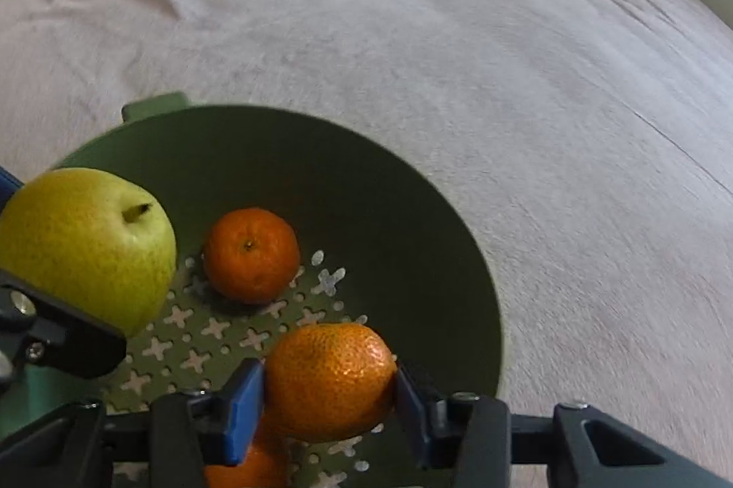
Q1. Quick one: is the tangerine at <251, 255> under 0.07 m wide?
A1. Yes.

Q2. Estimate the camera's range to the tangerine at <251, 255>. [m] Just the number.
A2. 0.23

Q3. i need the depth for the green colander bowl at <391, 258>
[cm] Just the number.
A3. 23

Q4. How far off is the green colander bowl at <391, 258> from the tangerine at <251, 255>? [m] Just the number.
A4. 0.07

